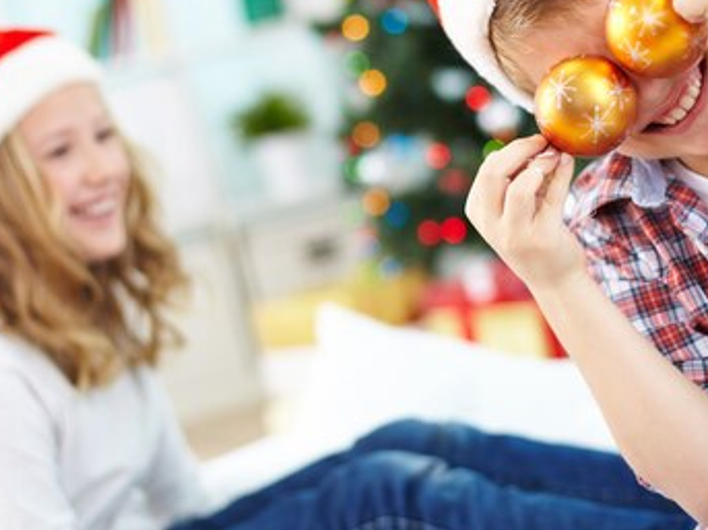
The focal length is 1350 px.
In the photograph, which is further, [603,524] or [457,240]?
[457,240]

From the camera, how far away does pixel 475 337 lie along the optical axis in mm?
3289

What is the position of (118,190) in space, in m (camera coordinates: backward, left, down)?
(-1.84, 0.32, -0.10)

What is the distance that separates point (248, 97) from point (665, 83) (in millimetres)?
3507

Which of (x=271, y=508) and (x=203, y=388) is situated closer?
(x=271, y=508)

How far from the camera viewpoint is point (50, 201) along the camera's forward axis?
5.83ft

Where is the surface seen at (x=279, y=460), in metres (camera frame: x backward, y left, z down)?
(-2.29, 0.13, 0.33)

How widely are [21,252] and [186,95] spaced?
2.52 meters

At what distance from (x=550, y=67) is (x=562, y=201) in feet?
0.41

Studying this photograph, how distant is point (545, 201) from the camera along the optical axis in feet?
3.75

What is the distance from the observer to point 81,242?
1.82m

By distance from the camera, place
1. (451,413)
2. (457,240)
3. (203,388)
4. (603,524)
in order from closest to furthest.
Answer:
(603,524) → (451,413) → (457,240) → (203,388)

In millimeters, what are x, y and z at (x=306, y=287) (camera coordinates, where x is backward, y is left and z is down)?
(-4176, 146, 70)

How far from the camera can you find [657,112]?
3.71ft

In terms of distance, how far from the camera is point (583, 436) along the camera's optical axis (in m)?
2.02

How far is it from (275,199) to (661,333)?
312 centimetres

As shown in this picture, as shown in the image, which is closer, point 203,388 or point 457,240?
point 457,240

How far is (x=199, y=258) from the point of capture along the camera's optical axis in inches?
163

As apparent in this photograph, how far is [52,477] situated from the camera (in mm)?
1579

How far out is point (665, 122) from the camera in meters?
1.14

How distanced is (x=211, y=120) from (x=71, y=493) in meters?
2.92

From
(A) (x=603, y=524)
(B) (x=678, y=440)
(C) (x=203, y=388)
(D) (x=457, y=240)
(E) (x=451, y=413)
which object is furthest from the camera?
(C) (x=203, y=388)

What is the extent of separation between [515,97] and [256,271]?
292 centimetres
